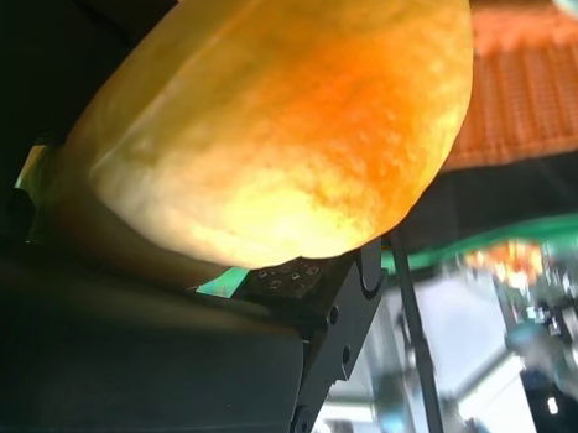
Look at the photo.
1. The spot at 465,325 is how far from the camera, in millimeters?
1917 millimeters
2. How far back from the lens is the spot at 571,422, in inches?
208.0 inches
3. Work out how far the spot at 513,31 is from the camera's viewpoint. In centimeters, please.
34.2 centimeters
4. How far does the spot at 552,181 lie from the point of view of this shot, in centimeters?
87.6 centimeters
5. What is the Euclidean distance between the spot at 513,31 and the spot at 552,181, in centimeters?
63.2 centimeters
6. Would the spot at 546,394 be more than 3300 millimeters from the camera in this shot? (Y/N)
Y
